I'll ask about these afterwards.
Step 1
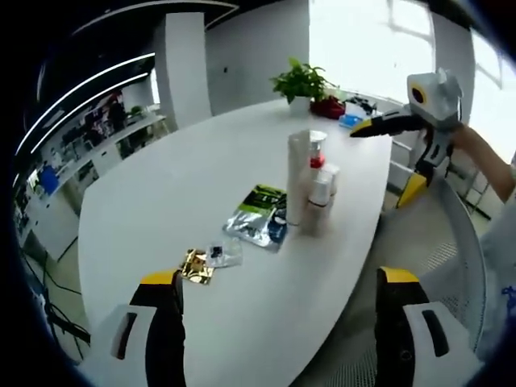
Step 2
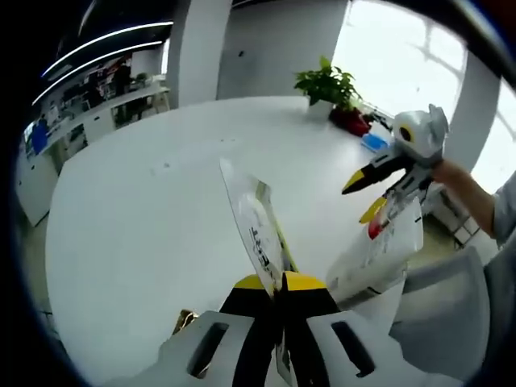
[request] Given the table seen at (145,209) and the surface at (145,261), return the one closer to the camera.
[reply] the surface at (145,261)
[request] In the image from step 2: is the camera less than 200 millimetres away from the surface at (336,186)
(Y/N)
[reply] N
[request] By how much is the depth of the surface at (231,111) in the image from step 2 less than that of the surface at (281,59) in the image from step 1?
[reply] 1076 millimetres
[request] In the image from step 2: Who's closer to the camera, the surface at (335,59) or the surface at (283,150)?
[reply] the surface at (283,150)
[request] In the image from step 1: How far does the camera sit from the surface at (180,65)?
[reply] 1599 millimetres
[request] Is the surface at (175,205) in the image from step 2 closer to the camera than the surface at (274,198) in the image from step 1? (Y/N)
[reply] Y
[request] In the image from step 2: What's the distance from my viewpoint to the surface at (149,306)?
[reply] 154 millimetres
